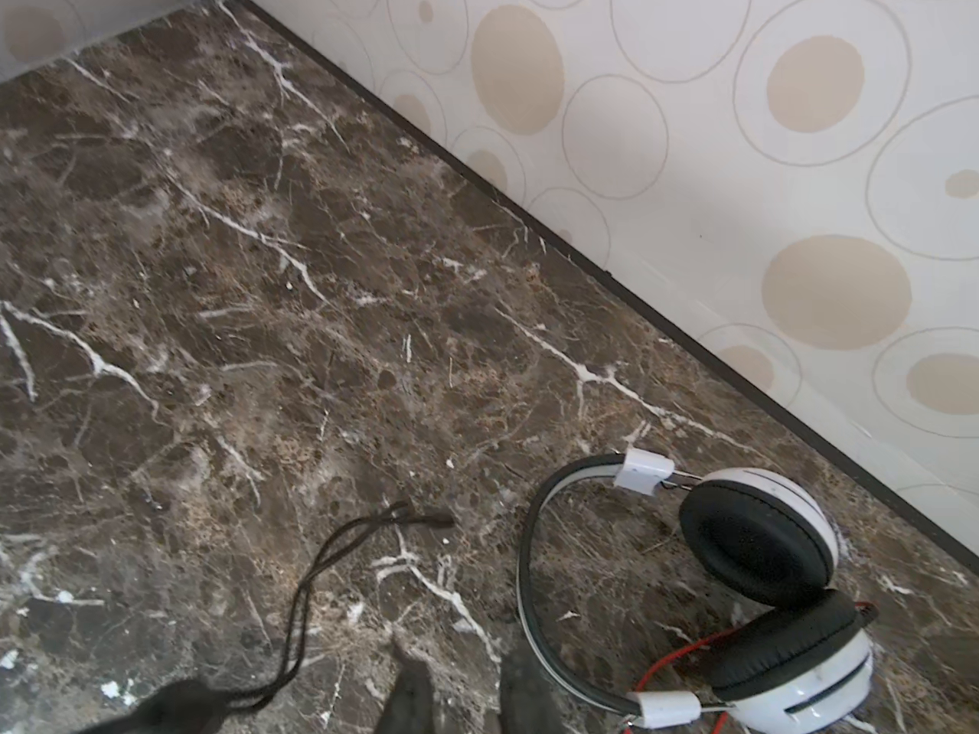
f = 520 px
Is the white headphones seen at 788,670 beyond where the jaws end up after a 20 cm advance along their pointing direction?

no

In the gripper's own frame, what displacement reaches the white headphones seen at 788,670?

18.7 cm to the right, 18.4 cm down, 13.3 cm forward

